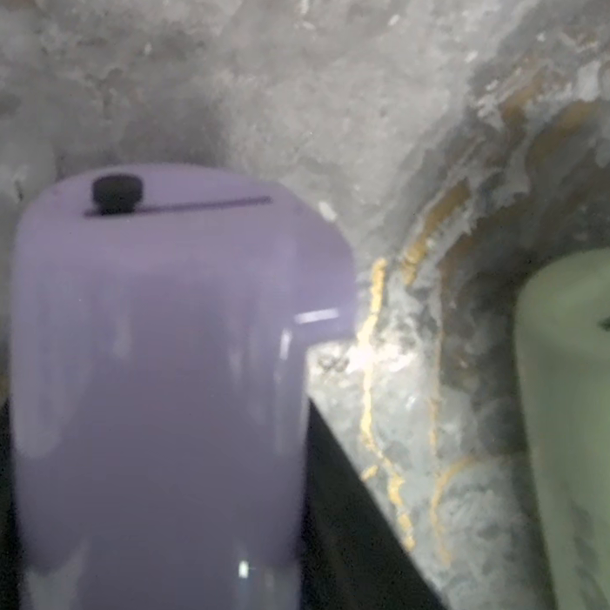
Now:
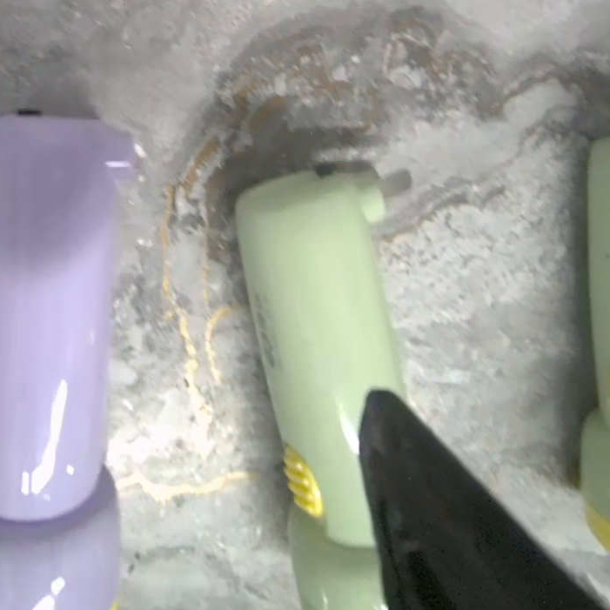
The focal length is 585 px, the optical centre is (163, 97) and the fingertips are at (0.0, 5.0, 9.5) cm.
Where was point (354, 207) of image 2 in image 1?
out of view
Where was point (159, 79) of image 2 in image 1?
[365, 82]
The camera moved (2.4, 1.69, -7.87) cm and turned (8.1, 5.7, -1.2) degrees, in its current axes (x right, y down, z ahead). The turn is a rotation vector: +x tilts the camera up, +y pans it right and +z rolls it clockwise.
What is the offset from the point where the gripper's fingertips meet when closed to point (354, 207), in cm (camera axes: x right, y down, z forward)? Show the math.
Same point in image 1: out of view, so can't triangulate
Estimated depth ≈ 15.4 cm
Right of the camera ≈ 5.0 cm
Down from the camera ≈ 2.7 cm
Offset = (right, down, depth) - fingertips = (5.0, 2.7, 15.4) - (0.0, 5.0, 9.5) = (5.0, -2.3, 5.9) cm
Would closing now pinch that exact spot? no
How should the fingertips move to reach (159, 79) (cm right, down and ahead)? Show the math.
Same point in image 1: (365, 82)
Lens distortion: small
Corrected for the turn = (365, 82) rotated by (-8.1, -5.7, 1.2) degrees = (302, 168)
Shift in x = 302 - 159 = 143 px
Pixels from centre = 302 - 163 = 139 px
Depth = (focal length · move right - pixels from centre · move ahead) / shift = (585 · 2.4 - 139 · (-7.87)) / 143 = (1404 - (-1093.93)) / 143 = 2497.93 / 143 = 17.5 cm
Right of the camera = (x - centre x) · depth / focal length = (159 - 163) · 17.5 / 585 = -0.1 cm
Down from the camera = (y - centre y) · depth / focal length = (79 - 97) · 17.5 / 585 = -0.5 cm
Offset = (right, down, depth) - fingertips = (-0.1, -0.5, 17.5) - (0.0, 5.0, 9.5) = (-0.1, -5.5, 8.0) cm
Would closing now pinch that exact spot? no
